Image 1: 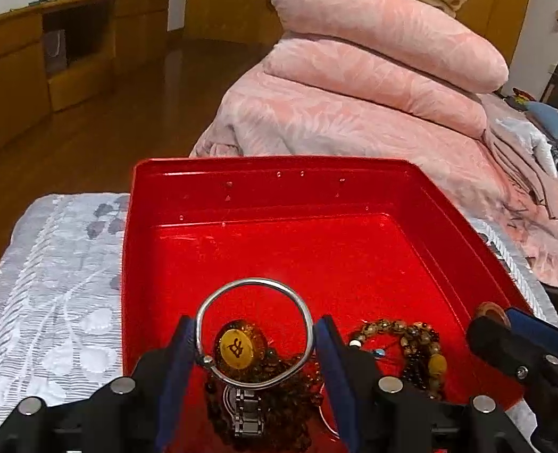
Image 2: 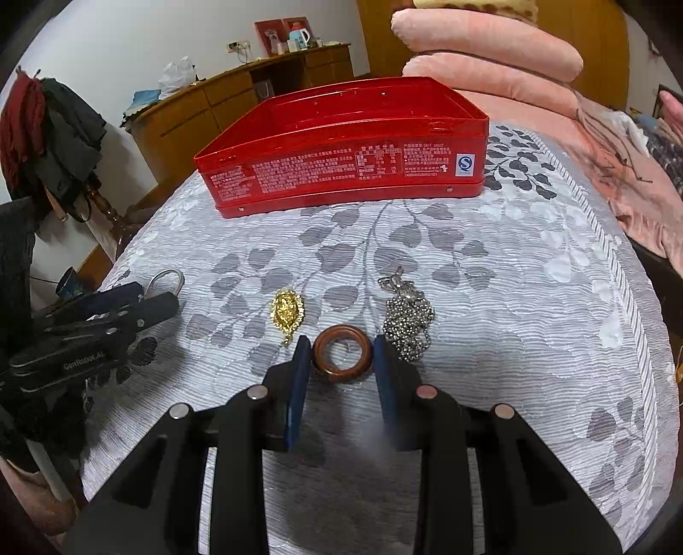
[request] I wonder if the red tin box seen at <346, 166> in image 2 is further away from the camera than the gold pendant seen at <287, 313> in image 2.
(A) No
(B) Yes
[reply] B
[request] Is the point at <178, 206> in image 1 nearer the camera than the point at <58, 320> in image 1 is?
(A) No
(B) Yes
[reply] A
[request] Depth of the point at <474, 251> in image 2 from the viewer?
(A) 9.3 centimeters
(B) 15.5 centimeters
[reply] B
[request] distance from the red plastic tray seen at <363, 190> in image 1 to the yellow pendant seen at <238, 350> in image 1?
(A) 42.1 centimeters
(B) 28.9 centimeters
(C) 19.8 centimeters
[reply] C
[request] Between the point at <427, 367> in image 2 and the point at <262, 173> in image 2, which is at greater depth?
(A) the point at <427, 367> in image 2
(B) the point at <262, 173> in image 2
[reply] B
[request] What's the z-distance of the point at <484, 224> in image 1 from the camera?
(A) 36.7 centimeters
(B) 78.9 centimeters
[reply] A
